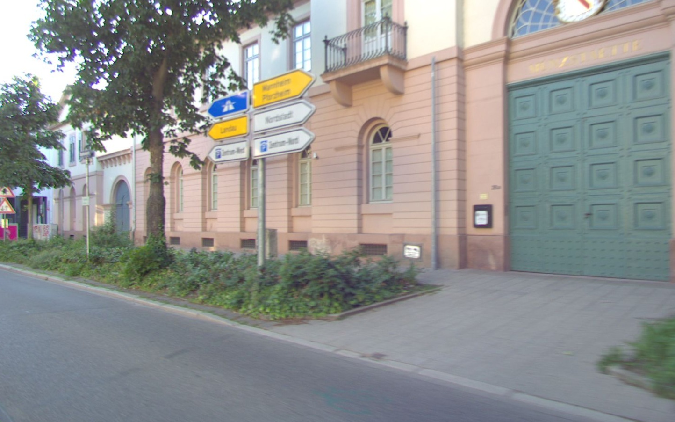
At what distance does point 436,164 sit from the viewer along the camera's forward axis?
38.7ft

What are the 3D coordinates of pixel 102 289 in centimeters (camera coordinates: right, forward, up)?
(-557, 1136, -182)

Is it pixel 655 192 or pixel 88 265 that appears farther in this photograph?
pixel 88 265

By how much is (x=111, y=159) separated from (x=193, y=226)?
432 inches

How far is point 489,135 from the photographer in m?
11.4

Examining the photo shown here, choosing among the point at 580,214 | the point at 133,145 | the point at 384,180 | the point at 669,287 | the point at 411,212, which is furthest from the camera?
the point at 133,145

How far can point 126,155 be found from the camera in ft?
91.0

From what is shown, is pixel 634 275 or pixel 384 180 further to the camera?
pixel 384 180

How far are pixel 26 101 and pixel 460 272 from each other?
1954 centimetres

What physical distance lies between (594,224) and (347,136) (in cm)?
729

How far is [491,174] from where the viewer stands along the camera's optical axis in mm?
11367

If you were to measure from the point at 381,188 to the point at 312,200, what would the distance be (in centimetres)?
385

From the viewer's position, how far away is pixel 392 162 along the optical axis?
42.6 ft

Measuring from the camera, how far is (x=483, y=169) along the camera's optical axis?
11537 mm

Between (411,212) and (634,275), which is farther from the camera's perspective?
(411,212)

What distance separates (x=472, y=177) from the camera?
1176 centimetres

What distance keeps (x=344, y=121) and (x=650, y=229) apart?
8607 mm

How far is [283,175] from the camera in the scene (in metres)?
17.4

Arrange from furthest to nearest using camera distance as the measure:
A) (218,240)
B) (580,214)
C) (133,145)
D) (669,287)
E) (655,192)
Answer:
(133,145)
(218,240)
(580,214)
(655,192)
(669,287)

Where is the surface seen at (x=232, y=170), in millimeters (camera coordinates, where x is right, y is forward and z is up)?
(-4350, 19669, 1611)

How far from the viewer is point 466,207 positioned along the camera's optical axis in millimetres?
11826

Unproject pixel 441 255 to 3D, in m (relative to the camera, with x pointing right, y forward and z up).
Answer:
(2.66, 11.72, -1.10)

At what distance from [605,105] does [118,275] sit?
12298mm
